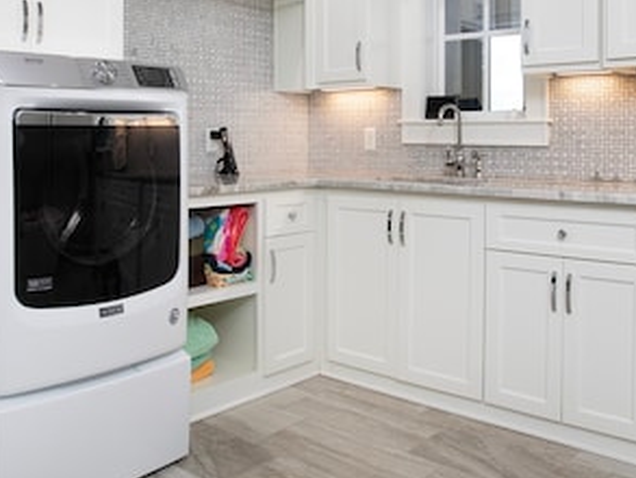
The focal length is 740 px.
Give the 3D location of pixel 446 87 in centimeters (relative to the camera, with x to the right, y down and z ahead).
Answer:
(65, -77, 371)

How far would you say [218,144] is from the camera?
11.9 ft

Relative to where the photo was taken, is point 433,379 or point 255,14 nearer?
point 433,379

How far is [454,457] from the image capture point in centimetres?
272

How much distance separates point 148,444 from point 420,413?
1.16m

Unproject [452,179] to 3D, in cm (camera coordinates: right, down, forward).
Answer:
(63, -29, 346)

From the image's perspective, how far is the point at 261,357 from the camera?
3.29m

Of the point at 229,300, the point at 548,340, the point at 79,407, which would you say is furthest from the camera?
the point at 229,300

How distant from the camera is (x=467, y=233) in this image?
9.81 ft

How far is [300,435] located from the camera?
290cm

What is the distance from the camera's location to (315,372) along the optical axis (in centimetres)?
360

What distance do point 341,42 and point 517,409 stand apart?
1.88m

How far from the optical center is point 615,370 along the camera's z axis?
267 centimetres

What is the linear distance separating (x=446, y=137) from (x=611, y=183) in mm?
831

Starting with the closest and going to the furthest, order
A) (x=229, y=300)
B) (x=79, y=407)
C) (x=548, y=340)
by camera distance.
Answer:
(x=79, y=407) → (x=548, y=340) → (x=229, y=300)

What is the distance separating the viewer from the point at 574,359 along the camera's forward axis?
2.76m

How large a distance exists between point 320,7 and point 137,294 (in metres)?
1.94

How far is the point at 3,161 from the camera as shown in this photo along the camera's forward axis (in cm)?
204

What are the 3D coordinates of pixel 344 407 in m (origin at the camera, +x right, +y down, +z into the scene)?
(0.11, 0.70, 3.20)

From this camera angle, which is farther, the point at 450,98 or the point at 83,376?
the point at 450,98

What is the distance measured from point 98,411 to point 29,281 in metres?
0.48

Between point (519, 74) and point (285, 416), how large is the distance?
1.86m
